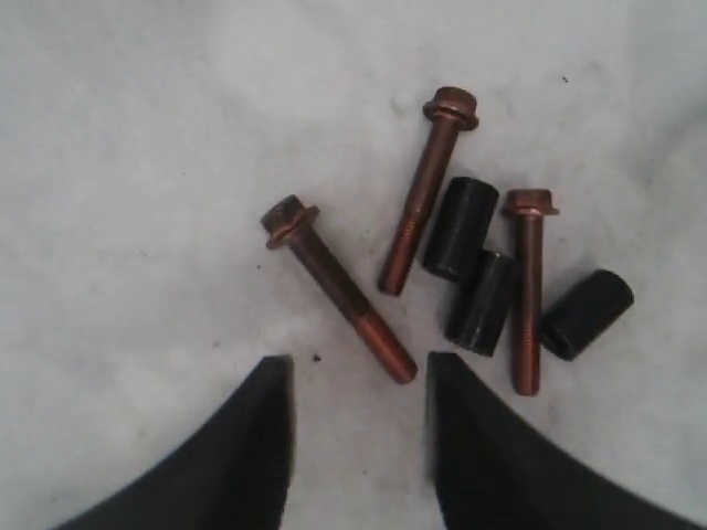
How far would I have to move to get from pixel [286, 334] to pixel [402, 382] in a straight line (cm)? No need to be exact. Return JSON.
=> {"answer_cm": 5}
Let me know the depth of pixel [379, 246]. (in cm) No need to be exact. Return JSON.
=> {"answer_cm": 21}
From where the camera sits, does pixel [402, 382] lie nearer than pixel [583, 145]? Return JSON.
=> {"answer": true}
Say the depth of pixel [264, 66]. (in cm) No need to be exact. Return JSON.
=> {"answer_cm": 21}
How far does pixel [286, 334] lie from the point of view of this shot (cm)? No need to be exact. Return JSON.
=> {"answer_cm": 20}
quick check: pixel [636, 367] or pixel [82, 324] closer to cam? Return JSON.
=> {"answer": "pixel [82, 324]"}
